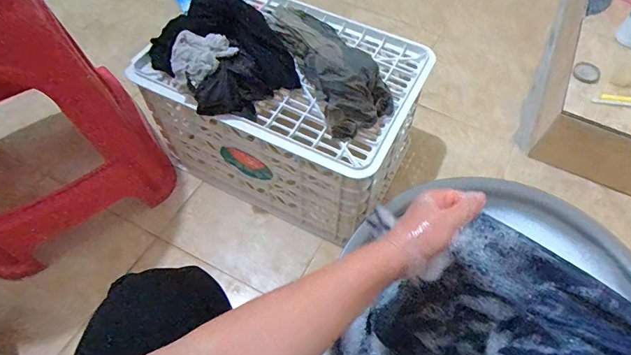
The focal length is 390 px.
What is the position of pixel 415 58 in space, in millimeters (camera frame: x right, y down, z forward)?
(193, -229, 733)

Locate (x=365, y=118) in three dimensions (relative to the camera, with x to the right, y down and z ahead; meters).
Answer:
(0.080, -0.093, 0.610)

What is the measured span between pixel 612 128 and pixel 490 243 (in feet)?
2.025

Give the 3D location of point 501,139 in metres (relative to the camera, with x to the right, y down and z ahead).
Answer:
(0.472, -0.097, 0.951)

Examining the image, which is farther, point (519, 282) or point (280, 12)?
point (280, 12)

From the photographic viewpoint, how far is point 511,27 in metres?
1.222

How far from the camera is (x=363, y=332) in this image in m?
0.615

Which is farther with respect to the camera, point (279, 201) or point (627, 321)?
point (279, 201)

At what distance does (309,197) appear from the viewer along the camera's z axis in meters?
0.744

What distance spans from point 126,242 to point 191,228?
12.2cm

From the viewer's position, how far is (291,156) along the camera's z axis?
0.649 metres

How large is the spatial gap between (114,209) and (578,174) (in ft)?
3.329

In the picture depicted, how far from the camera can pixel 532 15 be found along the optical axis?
126.3 cm

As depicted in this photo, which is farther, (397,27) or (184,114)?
(397,27)

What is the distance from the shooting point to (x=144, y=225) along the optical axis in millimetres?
807

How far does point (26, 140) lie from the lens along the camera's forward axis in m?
1.050

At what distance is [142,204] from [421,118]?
67.0 cm

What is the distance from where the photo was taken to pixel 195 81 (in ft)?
2.065

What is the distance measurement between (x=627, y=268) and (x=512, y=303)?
16.26 inches

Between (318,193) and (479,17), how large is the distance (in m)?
0.941

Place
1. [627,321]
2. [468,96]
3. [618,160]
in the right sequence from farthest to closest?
[468,96] > [618,160] > [627,321]

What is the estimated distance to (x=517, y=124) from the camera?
3.199ft

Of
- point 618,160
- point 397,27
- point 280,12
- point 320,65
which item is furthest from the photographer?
point 397,27
